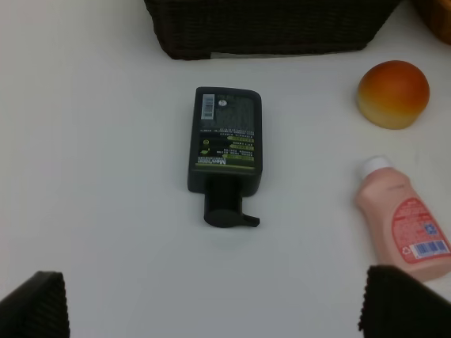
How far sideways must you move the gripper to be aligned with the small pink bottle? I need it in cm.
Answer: 16.0 to the right
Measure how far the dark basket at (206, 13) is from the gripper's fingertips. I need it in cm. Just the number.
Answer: 38.9
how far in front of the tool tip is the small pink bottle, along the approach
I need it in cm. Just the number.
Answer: 21.8
